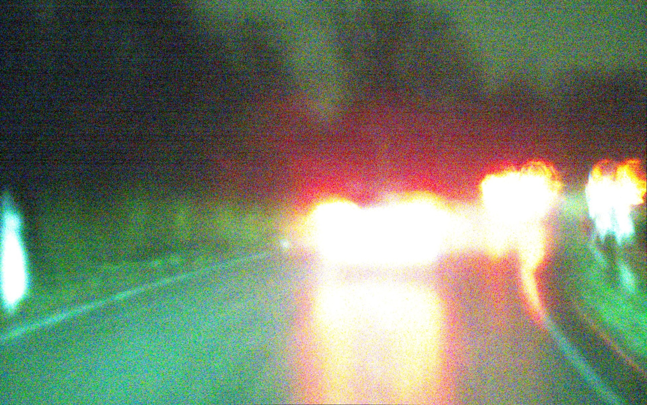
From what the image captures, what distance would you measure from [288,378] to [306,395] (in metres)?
0.60

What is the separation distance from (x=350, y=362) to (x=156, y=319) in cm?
331

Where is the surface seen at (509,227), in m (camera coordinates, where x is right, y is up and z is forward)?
(6.18, -0.97, 37.93)

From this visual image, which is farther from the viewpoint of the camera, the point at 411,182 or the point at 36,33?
the point at 36,33

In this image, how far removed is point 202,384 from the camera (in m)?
8.32

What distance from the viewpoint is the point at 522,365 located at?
9.53 metres

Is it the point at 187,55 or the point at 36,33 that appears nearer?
the point at 36,33

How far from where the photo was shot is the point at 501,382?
8792 mm

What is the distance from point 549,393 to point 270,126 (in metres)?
28.0

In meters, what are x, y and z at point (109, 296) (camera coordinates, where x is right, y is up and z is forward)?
(-2.69, -1.23, 14.66)

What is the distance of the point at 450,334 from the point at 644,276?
12.9 feet

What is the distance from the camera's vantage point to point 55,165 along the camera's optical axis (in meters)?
28.9

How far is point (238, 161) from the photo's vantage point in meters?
34.5

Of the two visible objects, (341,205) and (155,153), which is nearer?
(341,205)

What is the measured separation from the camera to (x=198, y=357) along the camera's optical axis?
9.69 m

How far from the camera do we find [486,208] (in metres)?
38.1

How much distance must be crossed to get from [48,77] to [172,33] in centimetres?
280

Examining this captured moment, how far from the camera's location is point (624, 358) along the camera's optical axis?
32.3 feet

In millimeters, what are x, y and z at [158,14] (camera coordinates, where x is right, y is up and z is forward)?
(-3272, 3672, 23221)

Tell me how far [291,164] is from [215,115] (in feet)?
25.3

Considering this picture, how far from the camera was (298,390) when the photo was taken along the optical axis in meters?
8.26

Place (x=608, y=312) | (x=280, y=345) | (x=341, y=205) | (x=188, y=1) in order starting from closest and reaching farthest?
(x=280, y=345) → (x=608, y=312) → (x=341, y=205) → (x=188, y=1)

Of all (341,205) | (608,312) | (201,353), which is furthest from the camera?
(341,205)
